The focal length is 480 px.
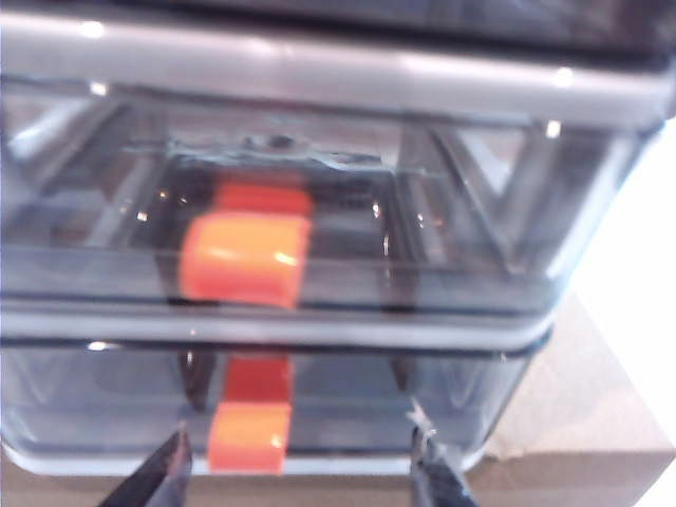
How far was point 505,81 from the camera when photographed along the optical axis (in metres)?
0.076

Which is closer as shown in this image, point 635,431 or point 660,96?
point 660,96

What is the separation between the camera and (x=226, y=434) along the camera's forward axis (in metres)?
0.107

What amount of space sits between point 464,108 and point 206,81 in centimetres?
4.1

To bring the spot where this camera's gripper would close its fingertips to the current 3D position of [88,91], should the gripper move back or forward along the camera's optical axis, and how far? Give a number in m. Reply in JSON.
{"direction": "back", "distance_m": 0.021}

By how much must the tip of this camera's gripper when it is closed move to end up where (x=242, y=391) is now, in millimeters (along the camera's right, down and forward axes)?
(-16, -5, 20)

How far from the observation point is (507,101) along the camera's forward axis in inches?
3.06

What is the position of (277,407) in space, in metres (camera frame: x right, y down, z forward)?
(-0.016, 0.036, 0.112)

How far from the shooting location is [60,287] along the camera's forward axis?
0.097 metres

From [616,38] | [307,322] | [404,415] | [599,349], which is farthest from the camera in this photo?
[599,349]

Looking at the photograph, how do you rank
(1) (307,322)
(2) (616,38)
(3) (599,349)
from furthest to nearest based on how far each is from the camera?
1. (3) (599,349)
2. (1) (307,322)
3. (2) (616,38)

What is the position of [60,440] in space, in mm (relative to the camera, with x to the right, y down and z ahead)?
(-76, 49, 127)

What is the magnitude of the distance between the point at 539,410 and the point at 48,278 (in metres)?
0.143

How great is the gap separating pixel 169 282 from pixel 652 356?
0.326m

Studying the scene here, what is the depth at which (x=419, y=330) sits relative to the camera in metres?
0.107

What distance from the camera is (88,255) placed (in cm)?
9.7

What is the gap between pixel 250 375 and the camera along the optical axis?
0.118 meters

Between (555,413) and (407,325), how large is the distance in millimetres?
81

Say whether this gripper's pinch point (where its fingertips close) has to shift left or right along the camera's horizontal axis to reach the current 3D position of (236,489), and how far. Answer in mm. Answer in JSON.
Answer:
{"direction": "left", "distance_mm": 25}

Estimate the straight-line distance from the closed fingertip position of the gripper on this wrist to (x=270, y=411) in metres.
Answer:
0.019

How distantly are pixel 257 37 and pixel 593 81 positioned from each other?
0.054 m

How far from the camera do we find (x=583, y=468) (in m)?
0.147

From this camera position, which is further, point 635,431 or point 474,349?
point 635,431

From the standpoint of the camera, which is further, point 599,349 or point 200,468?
point 599,349

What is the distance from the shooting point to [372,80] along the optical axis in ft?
0.244

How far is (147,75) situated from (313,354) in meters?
0.067

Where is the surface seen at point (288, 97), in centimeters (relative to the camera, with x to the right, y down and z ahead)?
(-0.9, -2.5, 7.5)
